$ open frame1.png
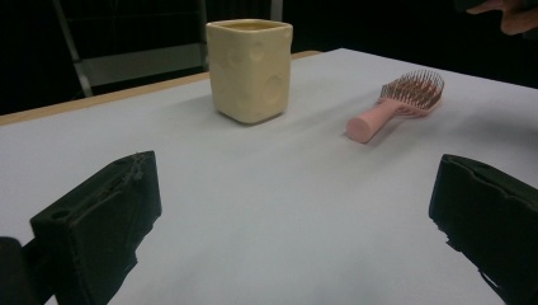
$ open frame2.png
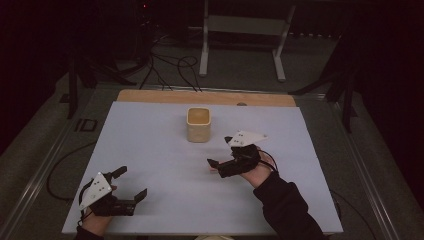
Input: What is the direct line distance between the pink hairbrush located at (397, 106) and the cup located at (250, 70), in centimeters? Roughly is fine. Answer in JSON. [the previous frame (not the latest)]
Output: {"answer_cm": 20}
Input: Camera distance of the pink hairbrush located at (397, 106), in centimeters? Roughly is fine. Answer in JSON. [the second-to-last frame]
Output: {"answer_cm": 36}
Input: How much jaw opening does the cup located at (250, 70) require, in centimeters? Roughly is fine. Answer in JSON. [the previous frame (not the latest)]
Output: {"answer_cm": 10}
